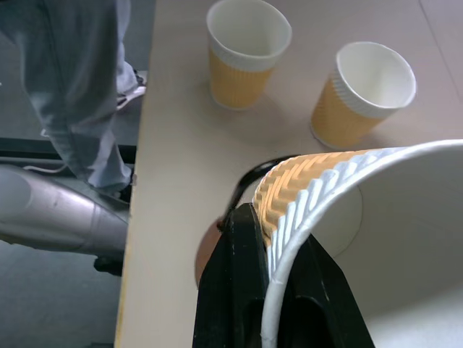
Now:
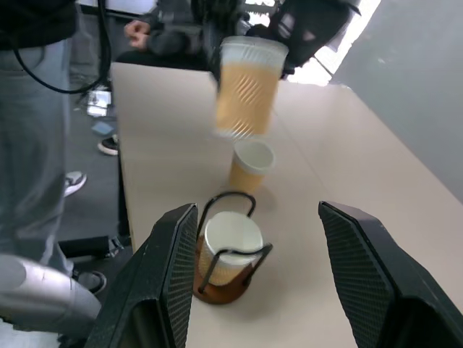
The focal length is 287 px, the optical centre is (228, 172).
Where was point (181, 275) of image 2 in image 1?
on the gripper
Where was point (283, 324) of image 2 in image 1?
out of view
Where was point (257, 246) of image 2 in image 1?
hidden
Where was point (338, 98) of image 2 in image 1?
out of view
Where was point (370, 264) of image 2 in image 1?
on the gripper
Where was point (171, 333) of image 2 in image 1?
on the gripper
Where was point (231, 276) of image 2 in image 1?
hidden
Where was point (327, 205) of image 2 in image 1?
on the gripper
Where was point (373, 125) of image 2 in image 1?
out of view
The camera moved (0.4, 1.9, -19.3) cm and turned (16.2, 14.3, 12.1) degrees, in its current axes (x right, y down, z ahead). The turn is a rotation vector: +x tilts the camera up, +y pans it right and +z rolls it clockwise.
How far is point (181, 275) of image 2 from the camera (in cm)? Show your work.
Same point in image 1: it moves with the camera, so can't triangulate
Estimated depth ≈ 7.6 cm
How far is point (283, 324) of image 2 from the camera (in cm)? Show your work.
Same point in image 1: out of view, so can't triangulate
Estimated depth ≈ 38.5 cm
